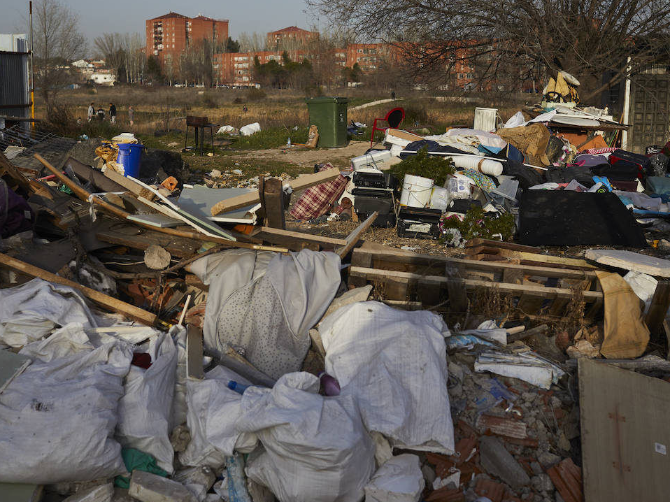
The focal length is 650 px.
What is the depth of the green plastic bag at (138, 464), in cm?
302.3
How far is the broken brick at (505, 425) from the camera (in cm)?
331.6
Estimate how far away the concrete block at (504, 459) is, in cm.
308.6
